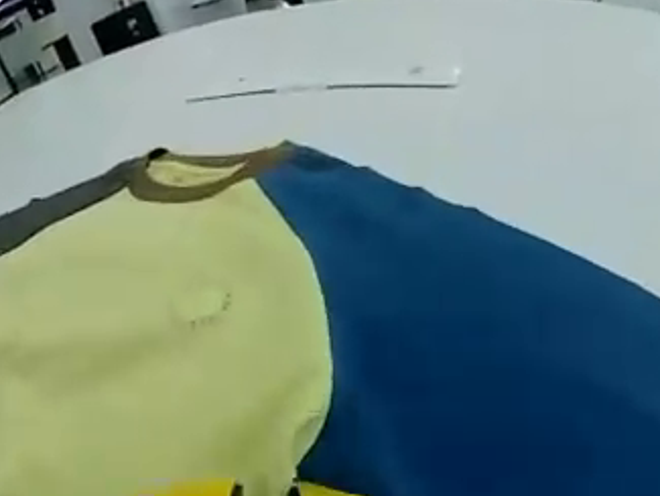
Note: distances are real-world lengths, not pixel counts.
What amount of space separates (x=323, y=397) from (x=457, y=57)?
1.233ft

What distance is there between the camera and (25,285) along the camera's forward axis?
0.737ft

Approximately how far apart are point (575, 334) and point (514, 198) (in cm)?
9.4

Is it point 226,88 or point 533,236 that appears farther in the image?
point 226,88

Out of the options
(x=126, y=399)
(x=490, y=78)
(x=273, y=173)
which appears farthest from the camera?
(x=490, y=78)

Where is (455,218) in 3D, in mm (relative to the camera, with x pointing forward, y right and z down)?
(205, 62, -15)

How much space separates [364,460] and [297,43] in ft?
1.767

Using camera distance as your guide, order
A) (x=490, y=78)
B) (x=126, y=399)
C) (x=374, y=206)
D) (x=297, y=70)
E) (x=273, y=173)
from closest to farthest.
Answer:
1. (x=126, y=399)
2. (x=374, y=206)
3. (x=273, y=173)
4. (x=490, y=78)
5. (x=297, y=70)

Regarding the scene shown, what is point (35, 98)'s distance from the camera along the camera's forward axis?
35.45 inches

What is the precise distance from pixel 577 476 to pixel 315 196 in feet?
0.611

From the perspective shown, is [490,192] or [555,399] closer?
[555,399]

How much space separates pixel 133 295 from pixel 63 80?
1081 millimetres

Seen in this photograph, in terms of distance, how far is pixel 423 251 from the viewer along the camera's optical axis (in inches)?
7.49

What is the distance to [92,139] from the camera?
17.41 inches

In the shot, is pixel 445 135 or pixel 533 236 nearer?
pixel 533 236

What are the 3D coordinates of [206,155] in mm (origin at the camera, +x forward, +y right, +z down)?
(316, -94, -73)

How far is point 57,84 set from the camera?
93.2 cm

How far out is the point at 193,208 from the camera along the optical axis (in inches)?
9.82

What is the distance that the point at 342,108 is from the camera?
0.337 m

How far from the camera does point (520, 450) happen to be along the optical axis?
11.5 cm

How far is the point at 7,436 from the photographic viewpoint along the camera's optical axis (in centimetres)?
13.8

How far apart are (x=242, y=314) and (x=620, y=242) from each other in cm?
18.5

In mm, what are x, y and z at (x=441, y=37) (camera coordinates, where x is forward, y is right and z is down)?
(452, 139, -246)
